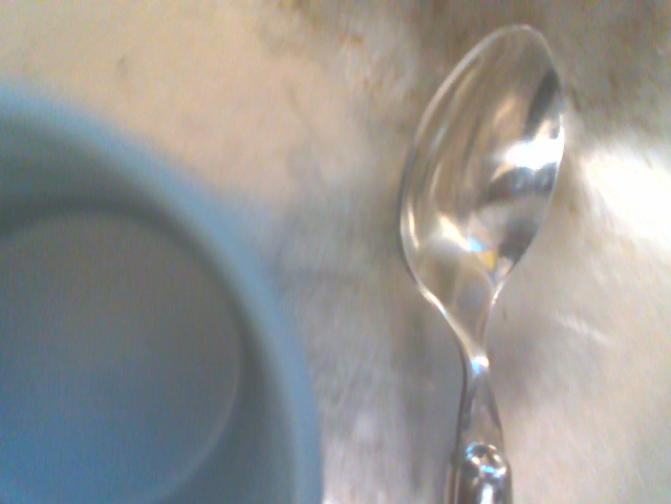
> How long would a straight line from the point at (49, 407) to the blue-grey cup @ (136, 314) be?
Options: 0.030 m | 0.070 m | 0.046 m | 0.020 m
0.030 m
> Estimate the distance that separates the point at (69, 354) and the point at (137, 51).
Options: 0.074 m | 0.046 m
0.074 m
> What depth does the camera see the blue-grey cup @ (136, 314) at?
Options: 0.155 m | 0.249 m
0.155 m
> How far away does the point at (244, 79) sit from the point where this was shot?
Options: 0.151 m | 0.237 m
0.151 m
